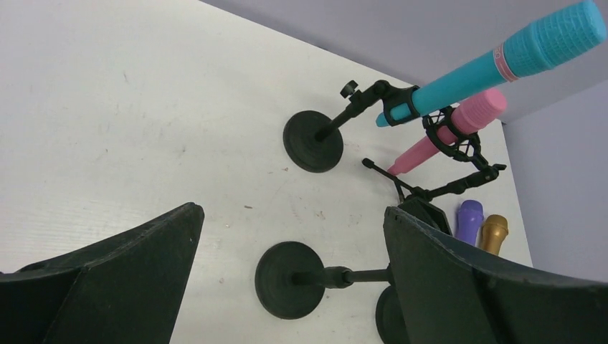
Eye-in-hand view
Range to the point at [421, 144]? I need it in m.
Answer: about 0.496 metres
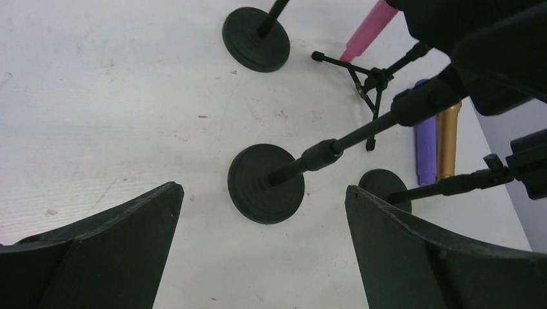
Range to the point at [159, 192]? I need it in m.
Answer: about 0.123 metres
